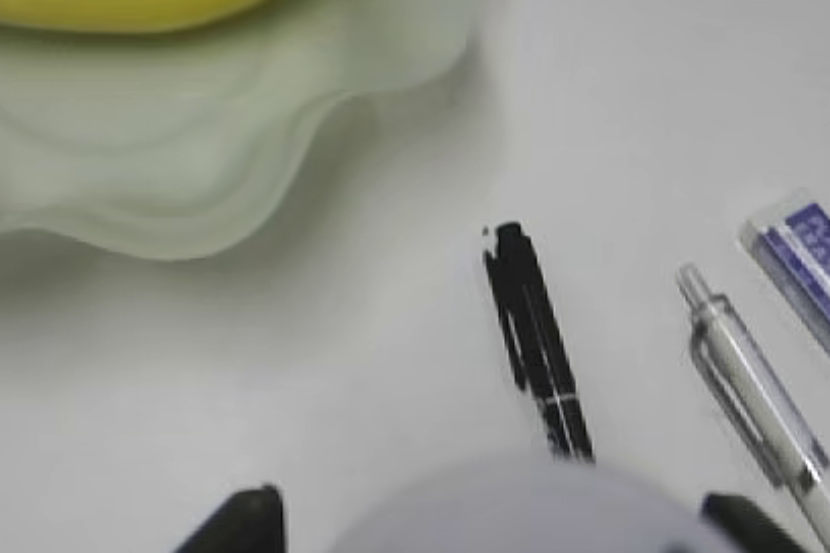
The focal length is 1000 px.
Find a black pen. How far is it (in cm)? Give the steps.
Position in the image: (540, 364)
Endpoints: (509, 355), (560, 339)
Apparent span = sqrt((560 - 509)**2 + (355 - 339)**2) = 53 px
Real span ~ 1.4 cm
Distance = focal length * real span / apparent span = 1000 * 1.4 / 53 = 26.4 cm
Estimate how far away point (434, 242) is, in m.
0.270
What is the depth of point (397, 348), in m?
0.258
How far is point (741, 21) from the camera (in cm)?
30.1
